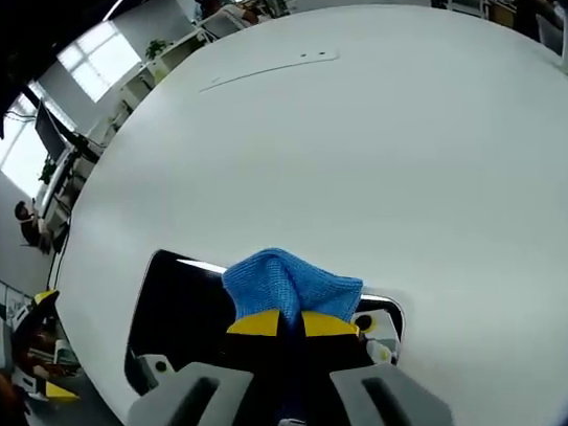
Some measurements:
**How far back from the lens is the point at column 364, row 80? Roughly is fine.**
Around 25 centimetres.

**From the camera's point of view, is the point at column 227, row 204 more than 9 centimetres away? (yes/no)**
yes

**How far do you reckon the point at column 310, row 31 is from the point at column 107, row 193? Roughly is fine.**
Roughly 63 centimetres in a straight line.

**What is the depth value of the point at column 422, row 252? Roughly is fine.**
13 centimetres from the camera.

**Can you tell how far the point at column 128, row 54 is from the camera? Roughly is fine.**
Roughly 288 centimetres from the viewpoint.

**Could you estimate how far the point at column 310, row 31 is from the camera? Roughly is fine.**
Looks like 44 centimetres.

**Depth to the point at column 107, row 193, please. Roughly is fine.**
Approximately 36 centimetres.

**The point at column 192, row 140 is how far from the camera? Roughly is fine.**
It's roughly 31 centimetres from the lens.

